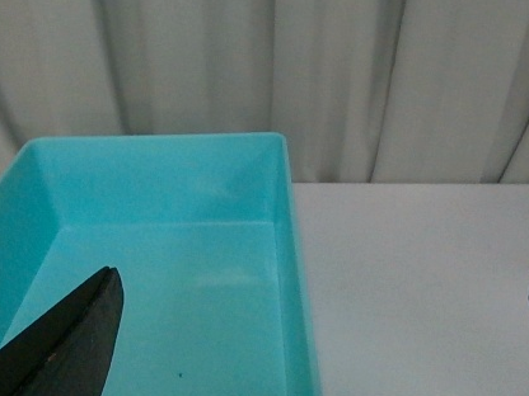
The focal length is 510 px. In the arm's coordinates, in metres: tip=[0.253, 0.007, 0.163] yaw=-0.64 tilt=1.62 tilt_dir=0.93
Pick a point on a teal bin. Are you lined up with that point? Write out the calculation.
Teal bin: pixel (173, 273)
Where the gripper would land if lowered vertically: below the image
Gap right in the image ≈ -0.093 m
Gap up in the image ≈ 0.279 m
Image right, in the arm's axes = (cos(yaw), sin(yaw)) = (cos(-0.64), sin(-0.64)) = (0.802, -0.597)
Image up, in the arm's axes = (-sin(yaw), cos(yaw)) = (0.597, 0.802)
Move = gap right · image right + gap up · image up = -0.093 · (0.802, -0.597) + 0.279 · (0.597, 0.802) = (0.092, 0.279) m
New position = tip + move = (0.253, 0.007) + (0.092, 0.279) = (0.345, 0.286) m
Distance to move = √(0.092² + 0.279²) = 0.294 m
Lined up (within 0.02 m)? 0.294 ≥ 0.02, so no
